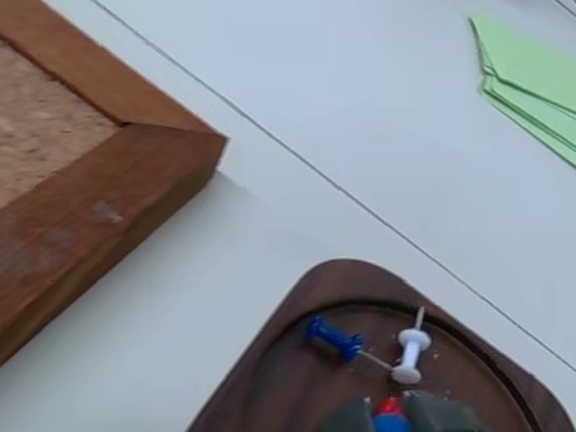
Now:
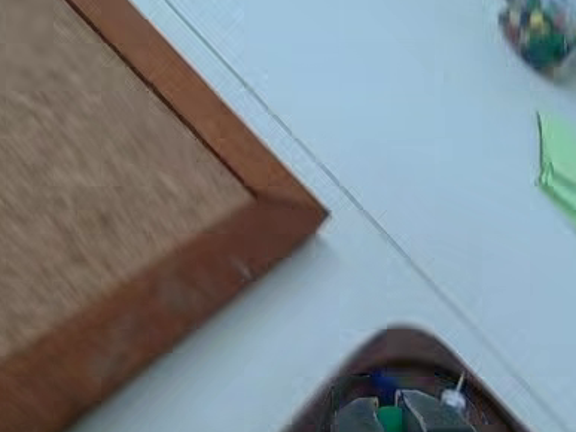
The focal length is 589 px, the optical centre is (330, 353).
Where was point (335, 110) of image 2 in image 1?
[226, 30]
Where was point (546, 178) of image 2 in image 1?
[491, 84]
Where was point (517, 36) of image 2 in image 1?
out of view
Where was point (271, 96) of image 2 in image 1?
[142, 19]
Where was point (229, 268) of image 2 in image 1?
[94, 217]
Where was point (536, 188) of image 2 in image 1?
[480, 95]
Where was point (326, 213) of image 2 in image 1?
[225, 141]
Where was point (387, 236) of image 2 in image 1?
[309, 163]
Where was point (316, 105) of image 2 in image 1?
[201, 26]
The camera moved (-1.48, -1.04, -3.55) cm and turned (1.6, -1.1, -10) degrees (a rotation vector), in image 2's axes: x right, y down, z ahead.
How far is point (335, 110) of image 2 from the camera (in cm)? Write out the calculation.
In image 1: (226, 30)
Lens distortion: small
Corrected for the turn = (226, 30) rotated by (-1.6, 1.1, 10) degrees = (294, 40)
Shift in y = 40 - 110 = -70 px
Pixels from centre = 40 - 353 = -313 px
Depth = (focal length * move down - pixels from centre * move ahead) / shift = (589 * (-1.04) - (-313) * (-3.55)) / (-70) = (-612.56 - 1111.15) / (-70) = -1723.71 / (-70) = 24.6 cm
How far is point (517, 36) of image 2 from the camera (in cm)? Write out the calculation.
In image 1: out of view, so can't triangulate
Depth: about 35.6 cm
